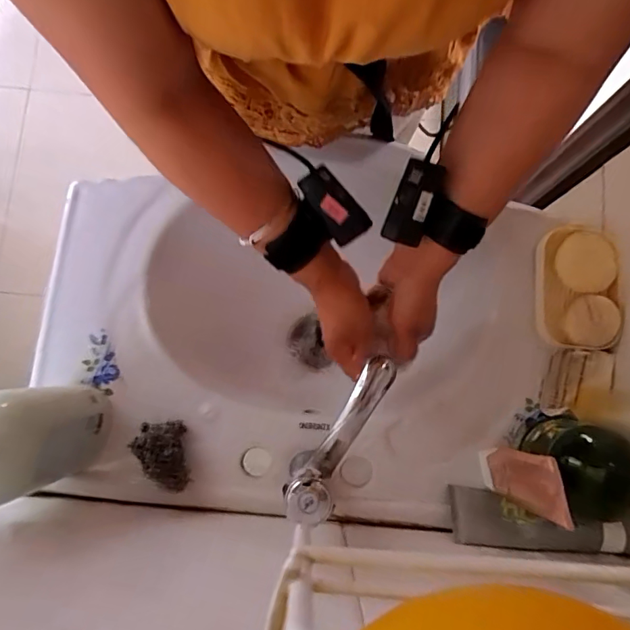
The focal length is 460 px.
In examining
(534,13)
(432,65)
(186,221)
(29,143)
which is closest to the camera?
(534,13)

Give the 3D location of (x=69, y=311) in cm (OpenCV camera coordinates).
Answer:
(-26.8, -0.3, 50.7)

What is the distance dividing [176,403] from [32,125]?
123.9 cm

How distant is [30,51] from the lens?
1324mm

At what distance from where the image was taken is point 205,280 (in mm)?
545

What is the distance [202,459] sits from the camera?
1.571 ft

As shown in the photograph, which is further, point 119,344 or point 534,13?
point 119,344

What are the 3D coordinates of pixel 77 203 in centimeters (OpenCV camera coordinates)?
(-27.0, -12.6, 52.8)

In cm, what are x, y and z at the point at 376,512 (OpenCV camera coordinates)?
(6.2, 20.0, 47.1)

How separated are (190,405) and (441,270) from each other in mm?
294

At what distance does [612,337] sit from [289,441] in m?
0.35

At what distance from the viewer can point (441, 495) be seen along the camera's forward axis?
475 mm

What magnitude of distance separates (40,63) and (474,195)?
1.48 m

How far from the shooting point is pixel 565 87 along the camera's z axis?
0.32 m

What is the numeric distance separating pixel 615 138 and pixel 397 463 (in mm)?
434

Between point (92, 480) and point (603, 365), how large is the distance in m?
0.55

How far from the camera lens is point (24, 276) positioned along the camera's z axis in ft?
4.28

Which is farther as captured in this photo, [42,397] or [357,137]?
[357,137]

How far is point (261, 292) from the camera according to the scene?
22.79 inches

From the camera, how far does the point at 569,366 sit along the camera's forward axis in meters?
0.50

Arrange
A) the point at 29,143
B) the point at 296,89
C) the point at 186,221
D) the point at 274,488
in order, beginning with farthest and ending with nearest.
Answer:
the point at 29,143 > the point at 186,221 > the point at 274,488 > the point at 296,89

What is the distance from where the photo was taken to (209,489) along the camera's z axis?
1.541 feet

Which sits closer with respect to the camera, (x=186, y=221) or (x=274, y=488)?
(x=274, y=488)
